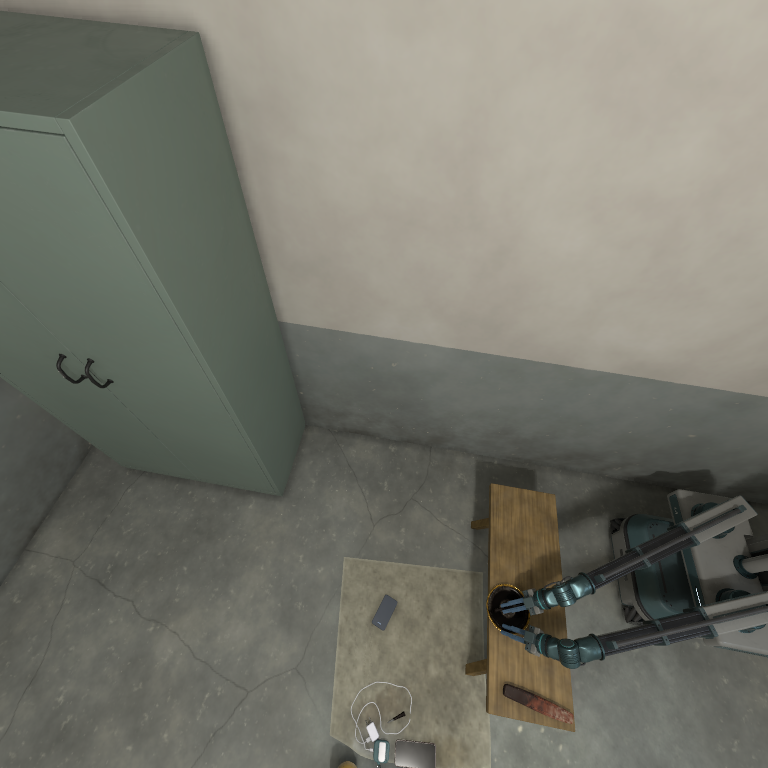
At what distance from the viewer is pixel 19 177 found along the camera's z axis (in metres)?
0.68

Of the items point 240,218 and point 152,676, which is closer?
point 240,218

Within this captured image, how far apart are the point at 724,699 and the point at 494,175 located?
2.33 m

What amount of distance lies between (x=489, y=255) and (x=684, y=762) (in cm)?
212.9

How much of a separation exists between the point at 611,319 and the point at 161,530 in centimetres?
222.3

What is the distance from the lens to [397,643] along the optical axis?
171.6 cm

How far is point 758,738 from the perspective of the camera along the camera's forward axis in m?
1.58

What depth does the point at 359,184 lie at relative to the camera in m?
1.05

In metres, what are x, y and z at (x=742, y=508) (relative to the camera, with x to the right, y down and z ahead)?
(1.440, 0.500, 1.540)

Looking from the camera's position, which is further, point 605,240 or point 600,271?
point 600,271

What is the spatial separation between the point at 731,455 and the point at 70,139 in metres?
2.56

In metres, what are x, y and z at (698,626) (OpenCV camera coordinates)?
(1.050, 0.809, 1.280)

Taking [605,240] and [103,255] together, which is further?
[605,240]

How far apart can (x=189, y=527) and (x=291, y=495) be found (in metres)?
0.52

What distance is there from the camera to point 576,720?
1592 millimetres

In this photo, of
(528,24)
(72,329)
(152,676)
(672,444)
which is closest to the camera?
(528,24)

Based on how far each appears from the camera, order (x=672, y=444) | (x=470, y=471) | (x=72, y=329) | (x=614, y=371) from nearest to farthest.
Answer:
1. (x=72, y=329)
2. (x=614, y=371)
3. (x=672, y=444)
4. (x=470, y=471)

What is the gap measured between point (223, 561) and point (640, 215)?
214.3 centimetres

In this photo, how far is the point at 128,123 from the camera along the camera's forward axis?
0.69 m

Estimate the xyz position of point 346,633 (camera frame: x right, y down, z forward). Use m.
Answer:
(-0.169, 1.126, 1.730)

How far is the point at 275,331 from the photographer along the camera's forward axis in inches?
61.59

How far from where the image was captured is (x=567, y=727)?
132.0 cm

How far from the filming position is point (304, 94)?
89.7 cm
